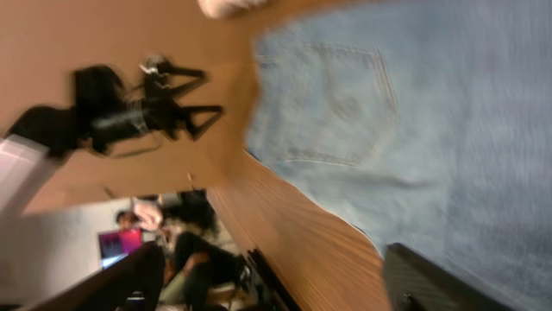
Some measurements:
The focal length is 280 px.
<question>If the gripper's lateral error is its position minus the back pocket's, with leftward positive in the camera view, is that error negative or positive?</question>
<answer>positive</answer>
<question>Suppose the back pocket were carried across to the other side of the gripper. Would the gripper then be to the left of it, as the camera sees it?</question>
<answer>no</answer>
